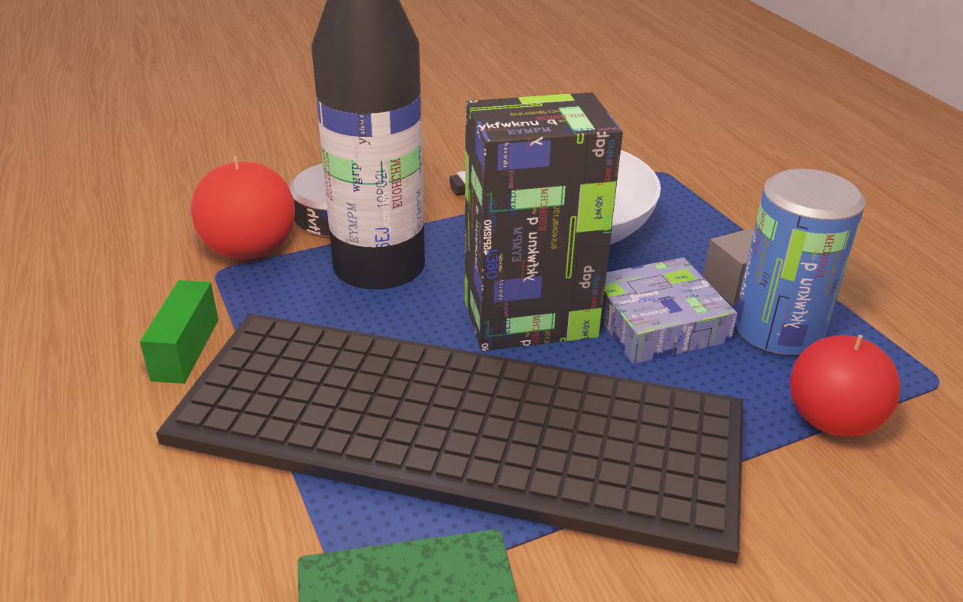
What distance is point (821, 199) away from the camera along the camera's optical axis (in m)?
0.596

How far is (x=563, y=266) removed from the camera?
62.3 cm

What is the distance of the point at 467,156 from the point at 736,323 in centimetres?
23.7

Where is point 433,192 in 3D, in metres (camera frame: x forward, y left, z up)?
(0.848, 0.045, 0.103)

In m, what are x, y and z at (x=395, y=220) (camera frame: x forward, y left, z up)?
(0.683, 0.065, 0.061)

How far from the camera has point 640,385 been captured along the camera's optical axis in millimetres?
600

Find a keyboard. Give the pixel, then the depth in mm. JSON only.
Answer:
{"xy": [475, 433], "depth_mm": 562}

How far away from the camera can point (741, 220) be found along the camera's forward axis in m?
0.815

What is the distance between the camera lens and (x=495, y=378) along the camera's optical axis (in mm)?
604

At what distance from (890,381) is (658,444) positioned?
148mm

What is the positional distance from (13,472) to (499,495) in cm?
30.0

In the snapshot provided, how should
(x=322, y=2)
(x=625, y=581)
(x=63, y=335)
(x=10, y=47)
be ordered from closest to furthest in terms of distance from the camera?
(x=625, y=581) < (x=63, y=335) < (x=10, y=47) < (x=322, y=2)

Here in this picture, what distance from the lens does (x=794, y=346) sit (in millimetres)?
645

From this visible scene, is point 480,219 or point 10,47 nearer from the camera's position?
point 480,219

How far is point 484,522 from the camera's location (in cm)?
52.6

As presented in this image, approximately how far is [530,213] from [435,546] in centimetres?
22.6

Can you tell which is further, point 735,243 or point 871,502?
point 735,243

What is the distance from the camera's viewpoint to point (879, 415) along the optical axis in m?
0.557
